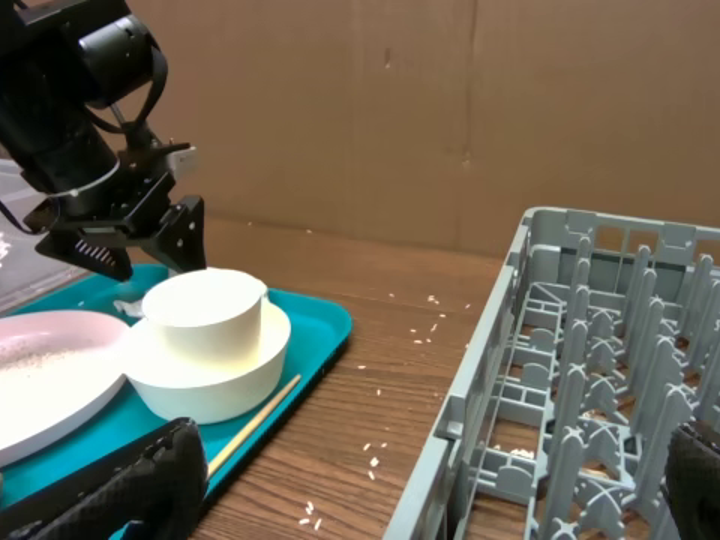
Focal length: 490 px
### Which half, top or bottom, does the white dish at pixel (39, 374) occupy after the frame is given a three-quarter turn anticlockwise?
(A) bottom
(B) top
(B)

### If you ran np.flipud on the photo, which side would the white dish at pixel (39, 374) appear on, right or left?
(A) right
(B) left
(B)

